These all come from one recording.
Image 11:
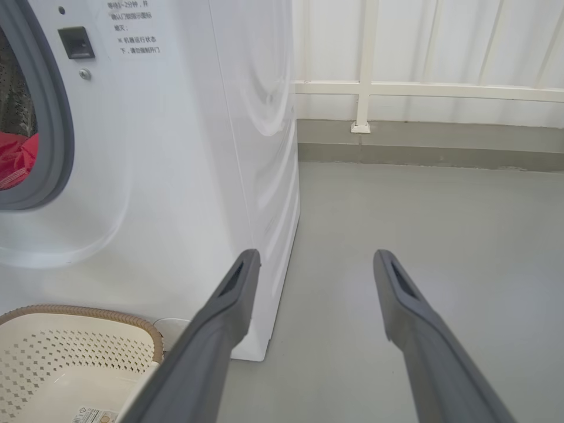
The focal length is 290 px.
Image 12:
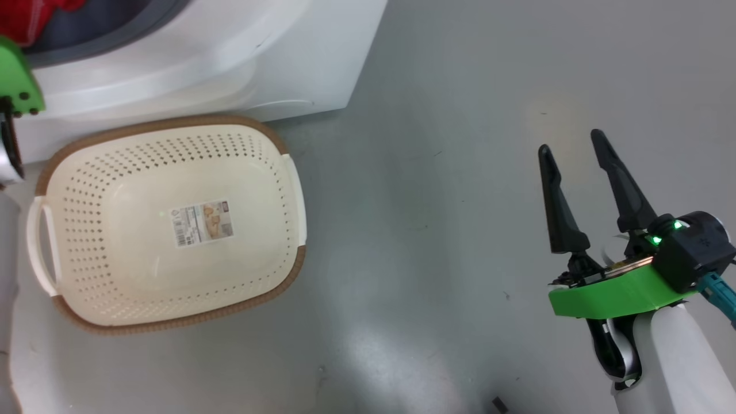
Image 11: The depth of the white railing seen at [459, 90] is 0.995 metres.
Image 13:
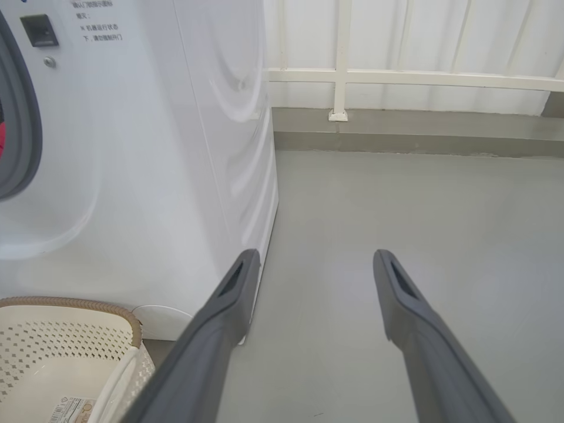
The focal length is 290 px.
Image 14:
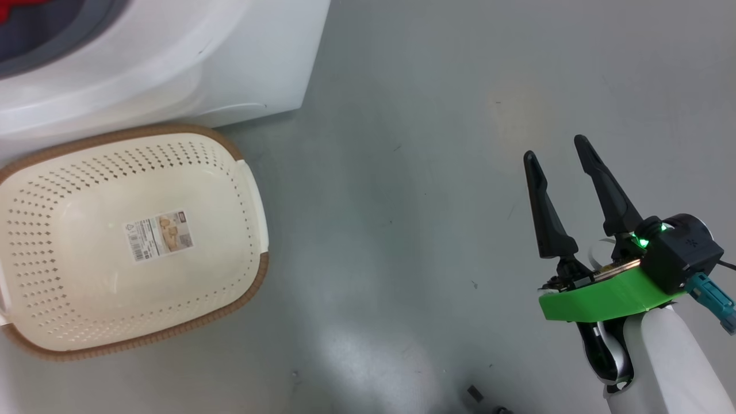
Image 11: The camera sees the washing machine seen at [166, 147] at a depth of 0.255 metres.
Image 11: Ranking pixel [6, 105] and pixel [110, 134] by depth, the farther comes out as pixel [6, 105].
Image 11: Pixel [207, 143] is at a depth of 0.249 metres.
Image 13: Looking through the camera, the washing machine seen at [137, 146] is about 0.269 metres away.
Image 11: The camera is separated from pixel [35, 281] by 0.419 metres.
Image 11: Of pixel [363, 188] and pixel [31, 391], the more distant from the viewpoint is pixel [363, 188].
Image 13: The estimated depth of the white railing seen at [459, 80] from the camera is 1.015 metres.
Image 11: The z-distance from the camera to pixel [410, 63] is 1.047 metres.
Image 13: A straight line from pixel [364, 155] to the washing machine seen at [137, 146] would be 0.919 metres long.
